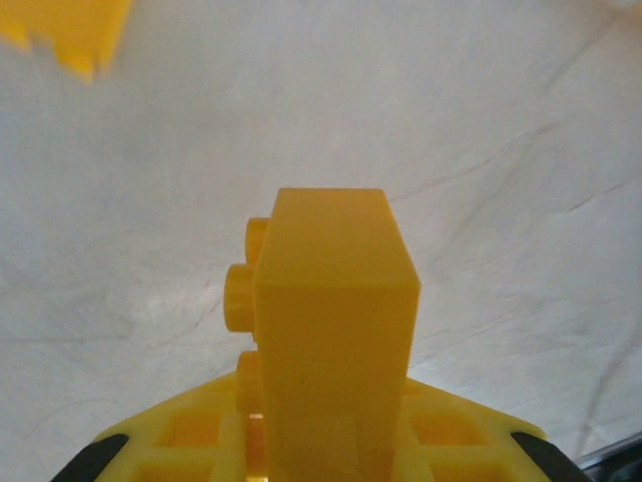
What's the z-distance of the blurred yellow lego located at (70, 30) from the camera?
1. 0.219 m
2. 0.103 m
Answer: 2
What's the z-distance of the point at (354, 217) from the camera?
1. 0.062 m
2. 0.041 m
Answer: 1
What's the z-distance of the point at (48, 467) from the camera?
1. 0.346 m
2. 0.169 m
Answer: 2
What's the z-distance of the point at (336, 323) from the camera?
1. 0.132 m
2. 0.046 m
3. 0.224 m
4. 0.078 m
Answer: 2
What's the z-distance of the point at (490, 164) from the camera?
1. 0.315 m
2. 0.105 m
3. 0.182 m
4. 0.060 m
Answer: 3
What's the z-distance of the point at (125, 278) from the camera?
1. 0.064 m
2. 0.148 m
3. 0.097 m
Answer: 2
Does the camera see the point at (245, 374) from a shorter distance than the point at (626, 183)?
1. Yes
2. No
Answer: 1
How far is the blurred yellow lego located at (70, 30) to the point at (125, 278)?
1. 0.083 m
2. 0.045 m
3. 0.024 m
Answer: 1
